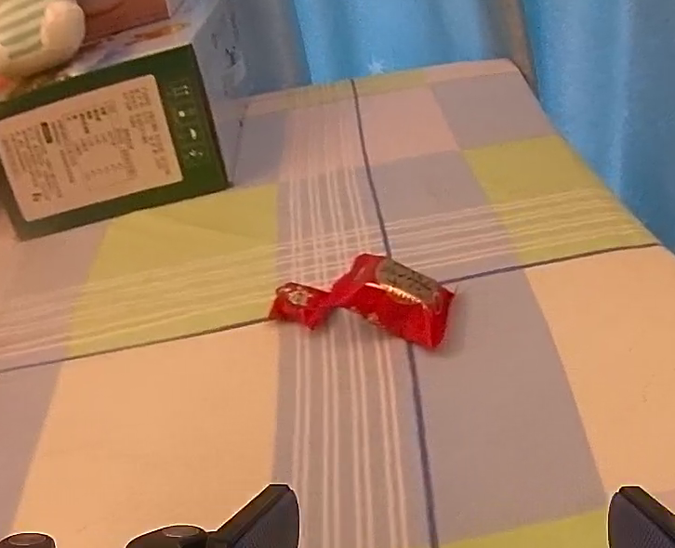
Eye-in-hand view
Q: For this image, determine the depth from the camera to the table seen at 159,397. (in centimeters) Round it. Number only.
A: 38
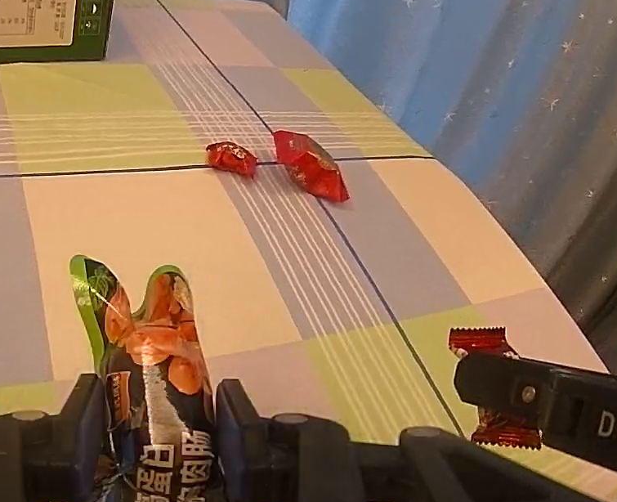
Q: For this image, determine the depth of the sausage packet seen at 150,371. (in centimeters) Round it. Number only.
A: 14
